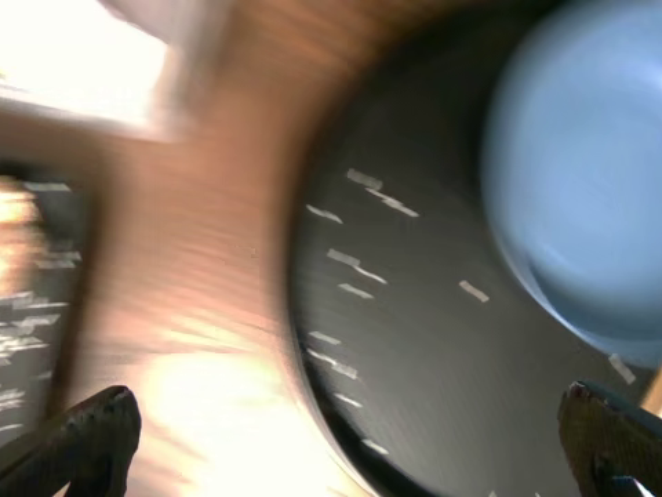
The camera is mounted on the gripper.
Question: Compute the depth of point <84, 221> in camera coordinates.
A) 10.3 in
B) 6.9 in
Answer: A

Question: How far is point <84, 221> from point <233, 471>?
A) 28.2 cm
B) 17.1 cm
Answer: B

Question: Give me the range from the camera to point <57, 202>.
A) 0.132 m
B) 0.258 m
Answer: B

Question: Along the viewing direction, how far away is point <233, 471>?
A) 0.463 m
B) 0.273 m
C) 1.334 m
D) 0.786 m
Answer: B

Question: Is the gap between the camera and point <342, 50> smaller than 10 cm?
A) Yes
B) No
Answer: B

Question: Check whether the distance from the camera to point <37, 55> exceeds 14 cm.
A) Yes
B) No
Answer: A

